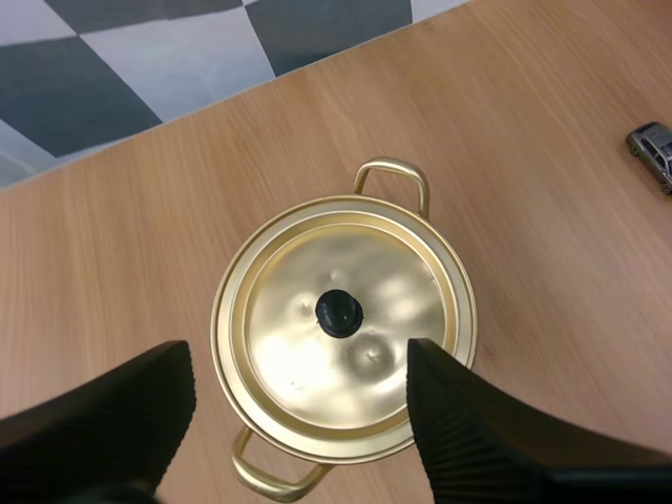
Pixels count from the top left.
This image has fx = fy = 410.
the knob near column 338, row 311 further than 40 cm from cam nope
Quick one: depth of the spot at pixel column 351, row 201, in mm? It's 293 mm away.
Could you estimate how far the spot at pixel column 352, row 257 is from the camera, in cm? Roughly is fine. The spot at pixel column 352, row 257 sits about 28 cm away.
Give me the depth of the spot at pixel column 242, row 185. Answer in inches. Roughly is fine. The depth is 16 in.
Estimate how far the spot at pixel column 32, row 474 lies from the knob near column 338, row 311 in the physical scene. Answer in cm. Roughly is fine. Straight line: 18 cm.
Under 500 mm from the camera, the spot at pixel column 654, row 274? yep
